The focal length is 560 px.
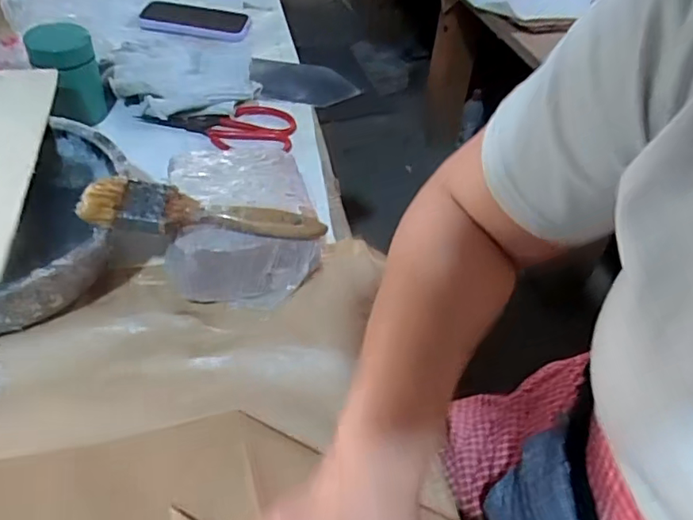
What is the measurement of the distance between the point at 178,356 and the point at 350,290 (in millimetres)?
144

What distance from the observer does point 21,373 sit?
397 millimetres

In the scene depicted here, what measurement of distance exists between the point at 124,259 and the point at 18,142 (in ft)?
0.43

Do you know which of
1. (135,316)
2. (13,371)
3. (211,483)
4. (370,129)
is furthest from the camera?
(370,129)

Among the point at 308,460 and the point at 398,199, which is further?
the point at 398,199

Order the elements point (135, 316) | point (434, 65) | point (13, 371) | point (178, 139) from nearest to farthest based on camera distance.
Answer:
point (13, 371)
point (135, 316)
point (178, 139)
point (434, 65)

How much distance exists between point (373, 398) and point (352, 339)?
0.354 ft

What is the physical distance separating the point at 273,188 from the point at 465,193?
18.2 centimetres

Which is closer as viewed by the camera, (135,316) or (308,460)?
(308,460)

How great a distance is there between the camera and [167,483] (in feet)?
1.13

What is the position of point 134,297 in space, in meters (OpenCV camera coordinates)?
(-0.173, 0.031, 0.456)

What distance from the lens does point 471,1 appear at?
1.29 meters

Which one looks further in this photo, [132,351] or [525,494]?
[132,351]

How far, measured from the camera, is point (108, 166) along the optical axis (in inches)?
18.69

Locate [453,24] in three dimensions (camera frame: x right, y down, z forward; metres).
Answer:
(0.289, -0.640, 1.516)

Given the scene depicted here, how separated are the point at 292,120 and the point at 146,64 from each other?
0.19m

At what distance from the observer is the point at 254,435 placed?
370 millimetres

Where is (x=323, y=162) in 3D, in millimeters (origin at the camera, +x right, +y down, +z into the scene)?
(-25, -108, 619)

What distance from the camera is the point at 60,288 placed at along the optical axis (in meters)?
0.41

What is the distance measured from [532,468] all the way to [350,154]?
139.8cm

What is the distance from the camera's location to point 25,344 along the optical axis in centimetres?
41.0

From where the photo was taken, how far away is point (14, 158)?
17.72 inches

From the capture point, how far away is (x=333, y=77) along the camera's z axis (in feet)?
2.42
